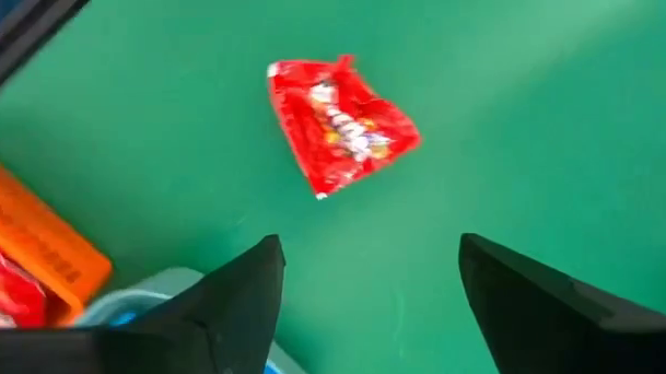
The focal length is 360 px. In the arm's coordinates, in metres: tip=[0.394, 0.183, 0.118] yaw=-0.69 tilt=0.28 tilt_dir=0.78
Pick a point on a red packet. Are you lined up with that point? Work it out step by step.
Red packet: at (339, 124)
Spot straight below the gripper: (347, 212)
Gap right in the image ≈ -0.006 m
Gap up in the image ≈ 0.052 m
Image right, in the arm's axes = (cos(yaw), sin(yaw)) = (cos(-0.69), sin(-0.69)) = (0.771, -0.637)
Image up, in the arm's axes = (-sin(yaw), cos(yaw)) = (0.637, 0.771)
Move = gap right × image right + gap up × image up = -0.006 × (0.771, -0.637) + 0.052 × (0.637, 0.771) = (0.028, 0.044) m
Goal = tip + move = (0.394, 0.183) + (0.028, 0.044) = (0.422, 0.227) m
Distance to move = √(0.028² + 0.044²) = 0.052 m
Lined up (within 0.02 m)? 0.052 ≥ 0.02, so no
